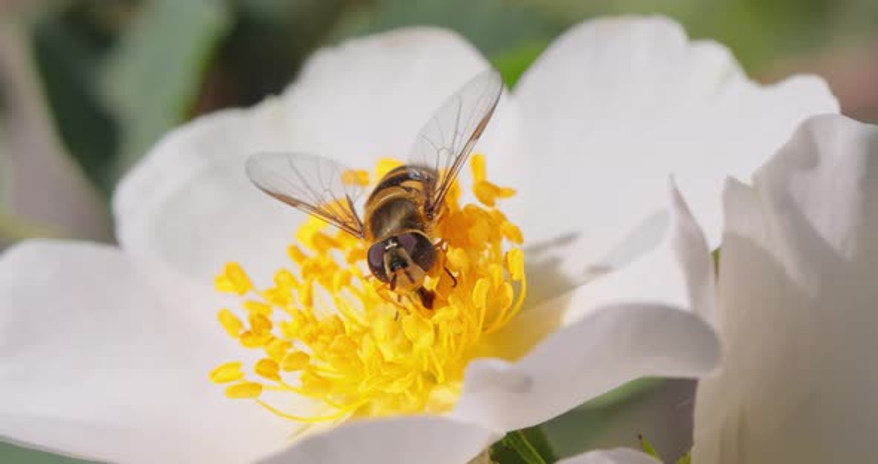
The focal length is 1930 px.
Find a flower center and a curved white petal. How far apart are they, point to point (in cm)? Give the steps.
Flower center: pixel (374, 321), depth: about 10.8 cm
Curved white petal: pixel (307, 118), depth: about 12.3 cm
Offset in the image plane: about 1.3 cm
Depth offset = 12.3 - 10.8 = 1.5 cm
Distance = sqrt(offset in the image plane^2 + depth offset^2) = sqrt(1.3^2 + 1.5^2) = 2.0 cm
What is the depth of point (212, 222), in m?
0.121
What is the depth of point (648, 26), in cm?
11.1
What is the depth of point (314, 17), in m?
0.160
